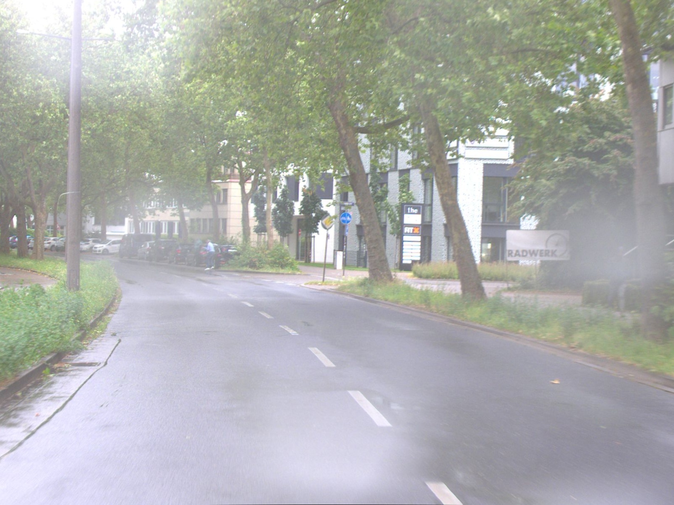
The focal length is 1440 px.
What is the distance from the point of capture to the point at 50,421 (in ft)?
41.1

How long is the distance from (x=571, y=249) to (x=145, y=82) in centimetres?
2688

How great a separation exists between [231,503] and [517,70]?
22271 mm

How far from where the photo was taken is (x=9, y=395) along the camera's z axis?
1378 cm

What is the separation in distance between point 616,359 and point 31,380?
8.28 meters

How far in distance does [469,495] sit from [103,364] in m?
10.7

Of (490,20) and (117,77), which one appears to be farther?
(117,77)

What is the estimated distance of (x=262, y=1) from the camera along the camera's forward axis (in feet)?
96.6

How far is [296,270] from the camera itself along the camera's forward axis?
2961 inches

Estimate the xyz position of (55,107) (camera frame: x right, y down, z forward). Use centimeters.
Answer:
(-1388, -709, 7112)

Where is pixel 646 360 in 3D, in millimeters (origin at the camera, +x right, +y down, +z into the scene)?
(3990, 1373, 18611)

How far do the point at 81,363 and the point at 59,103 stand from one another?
54.4m

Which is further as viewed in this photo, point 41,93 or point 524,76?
point 41,93

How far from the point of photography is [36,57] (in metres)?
75.1

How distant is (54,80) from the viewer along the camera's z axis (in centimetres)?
7152

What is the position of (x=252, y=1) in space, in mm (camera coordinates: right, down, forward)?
(-1709, -5067, 29287)

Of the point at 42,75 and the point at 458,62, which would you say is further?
the point at 42,75

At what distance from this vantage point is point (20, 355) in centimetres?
1446

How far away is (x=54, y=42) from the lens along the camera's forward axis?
71.7 metres

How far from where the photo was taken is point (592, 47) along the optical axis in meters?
30.1

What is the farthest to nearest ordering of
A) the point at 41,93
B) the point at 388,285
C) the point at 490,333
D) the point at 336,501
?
1. the point at 41,93
2. the point at 388,285
3. the point at 490,333
4. the point at 336,501

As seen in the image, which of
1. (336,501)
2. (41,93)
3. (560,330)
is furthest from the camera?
(41,93)

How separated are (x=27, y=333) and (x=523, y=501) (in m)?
7.57
